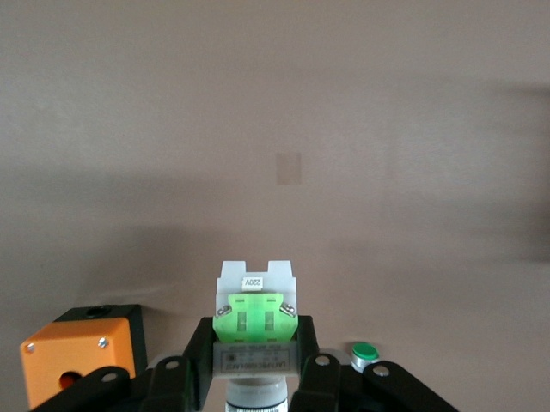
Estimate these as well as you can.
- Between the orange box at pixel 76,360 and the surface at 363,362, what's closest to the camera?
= orange box at pixel 76,360
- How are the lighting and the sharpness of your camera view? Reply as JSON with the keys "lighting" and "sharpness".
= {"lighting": "dim and uneven, with soft shadows", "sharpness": "the nearby objects are fairly clear"}
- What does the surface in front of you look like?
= It is a plain, smooth, greyish-beige surface with soft shadows and a small, slightly darker square patch.
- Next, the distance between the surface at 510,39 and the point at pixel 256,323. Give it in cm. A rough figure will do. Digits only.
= 34
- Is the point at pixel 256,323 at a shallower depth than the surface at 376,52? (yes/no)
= yes
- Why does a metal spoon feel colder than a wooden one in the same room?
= Metal conducts heat away from your hand faster than wood does, so it feels colder even at the same temperature.
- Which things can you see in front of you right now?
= I can see an orange and black box, a grey and bright green plastic part with screws between my black gripper fingers, and a small round green-topped item.
